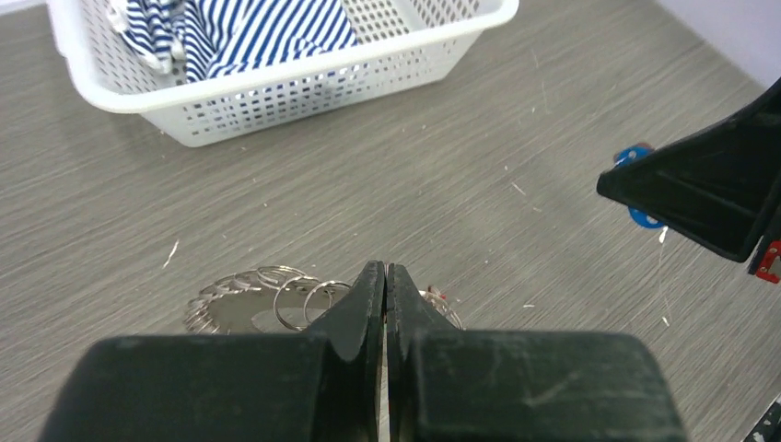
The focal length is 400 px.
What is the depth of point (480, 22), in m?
0.32
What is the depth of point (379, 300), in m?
0.10
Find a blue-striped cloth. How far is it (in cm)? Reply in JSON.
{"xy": [231, 36], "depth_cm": 36.0}
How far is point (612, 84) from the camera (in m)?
0.46
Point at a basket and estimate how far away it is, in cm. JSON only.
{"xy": [418, 34], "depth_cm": 30.5}
